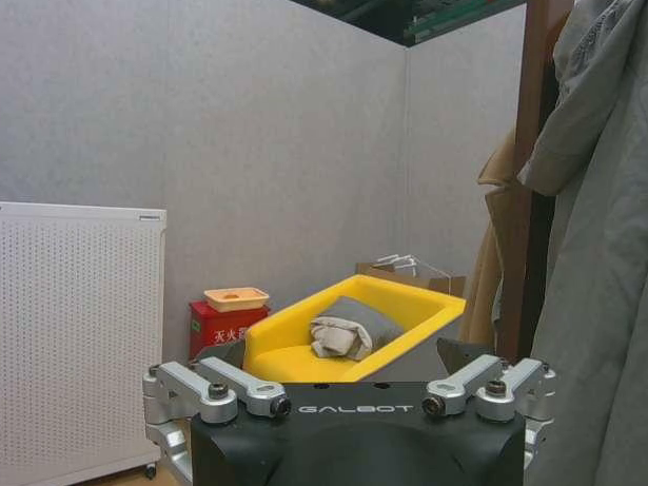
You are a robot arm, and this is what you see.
Seen from the camera, the spot at column 183, row 239 lies at a depth of 2.03 m.
Seen from the camera, the spot at column 329, row 358 lies at a depth of 1.89 m.
Seen from the camera, the spot at column 437, row 137 lies at a depth of 2.58 m.
Seen from the camera, the spot at column 390, row 341 lies at a depth of 1.88 m.
Seen from the camera, the spot at column 146, row 351 lies at a depth of 1.60 m.
